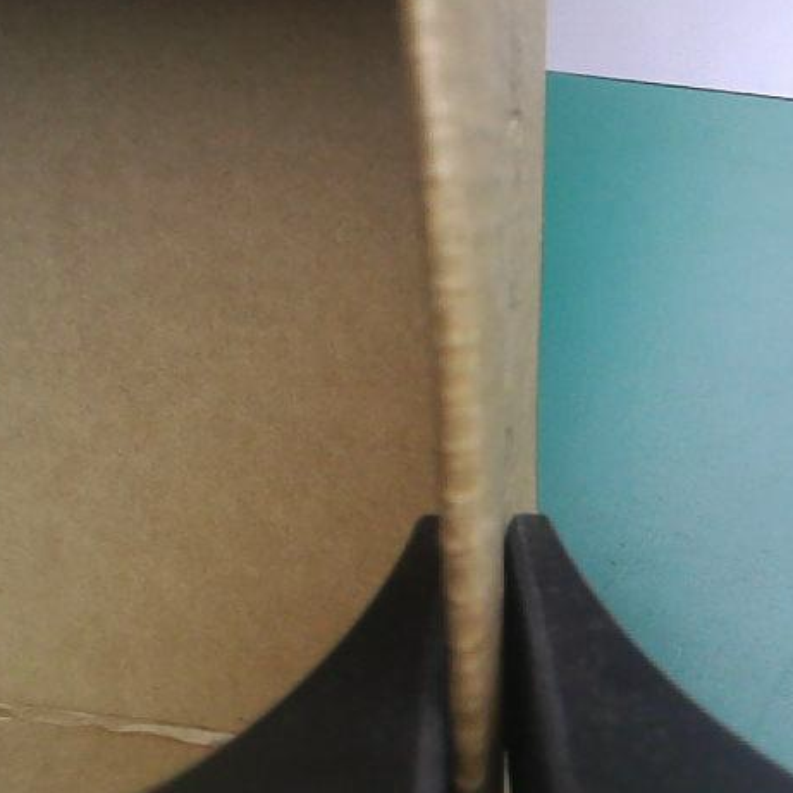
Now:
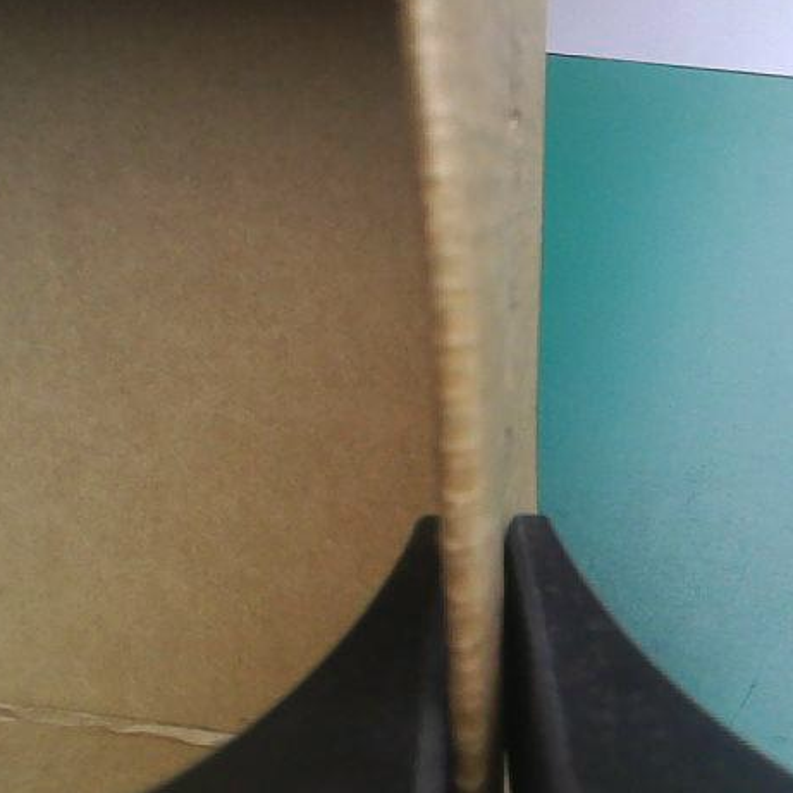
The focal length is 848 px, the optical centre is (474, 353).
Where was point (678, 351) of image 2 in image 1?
[600, 412]
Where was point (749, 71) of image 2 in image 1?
[685, 92]
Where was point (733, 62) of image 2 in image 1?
[668, 82]
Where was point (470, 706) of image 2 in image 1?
moved
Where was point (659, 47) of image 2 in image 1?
[589, 63]
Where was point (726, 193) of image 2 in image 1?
[657, 230]
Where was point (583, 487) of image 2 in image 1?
hidden
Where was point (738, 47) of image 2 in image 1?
[674, 65]
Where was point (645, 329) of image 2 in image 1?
[565, 386]
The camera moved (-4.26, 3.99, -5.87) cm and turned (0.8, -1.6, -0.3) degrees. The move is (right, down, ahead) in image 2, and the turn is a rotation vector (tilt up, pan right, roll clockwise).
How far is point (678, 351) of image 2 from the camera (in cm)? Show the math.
In image 1: (600, 412)
Lens distortion: small
With the camera's turn undone = (600, 412) rotated by (-0.8, 1.6, 0.3) degrees = (624, 425)
Disparity in y = 425 - 351 = 74 px
Pixels from centre = 425 - 353 = 72 px
Depth = (focal length * move down - pixels from centre * move ahead) / disparity = (848 * 3.99 - 72 * (-5.87)) / 74 = (3383.52 - (-422.64)) / 74 = 3806.16 / 74 = 51.4 cm
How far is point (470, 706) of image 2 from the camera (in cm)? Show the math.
In image 1: it moved, so can't triangulate
Depth by eye ≈ 9.2 cm
